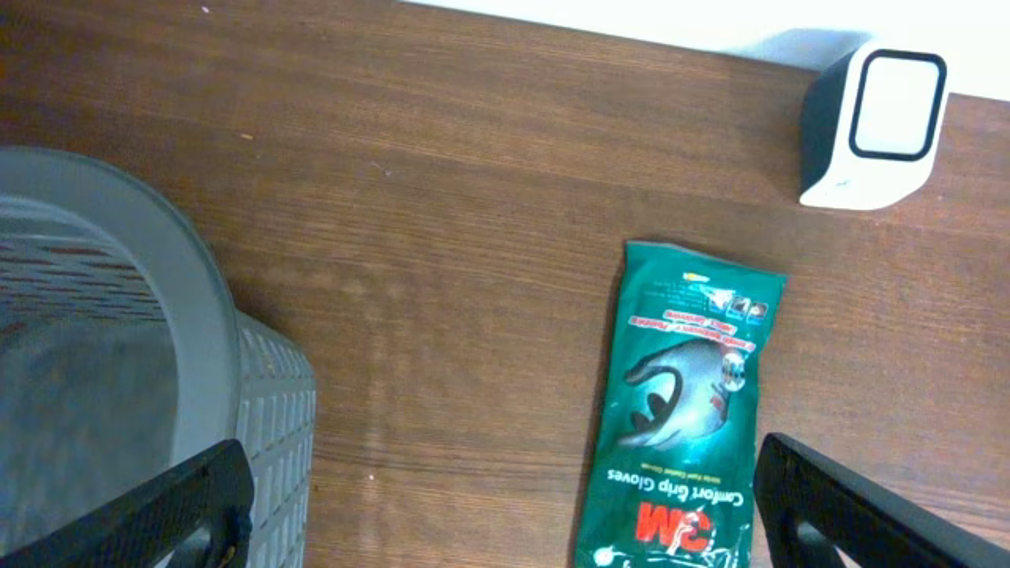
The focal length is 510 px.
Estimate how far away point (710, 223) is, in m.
0.47
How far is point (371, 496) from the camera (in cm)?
41.2
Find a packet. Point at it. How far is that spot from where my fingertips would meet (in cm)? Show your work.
Where the fingertips would meet: at (500, 466), depth ≈ 9.5 cm
Packet: at (668, 511), depth ≈ 40.8 cm
Ahead = object depth − fingertip depth = 40.8 − 9.5 = 31.3 cm
Right of the fingertips ≈ 13.1 cm
Down from the fingertips ≈ 14.8 cm
Straight-line distance = √(ahead² + right² + down²) = √(31.3² + 13.1² + 14.8²) = 37.0 cm
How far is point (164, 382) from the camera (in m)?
0.39
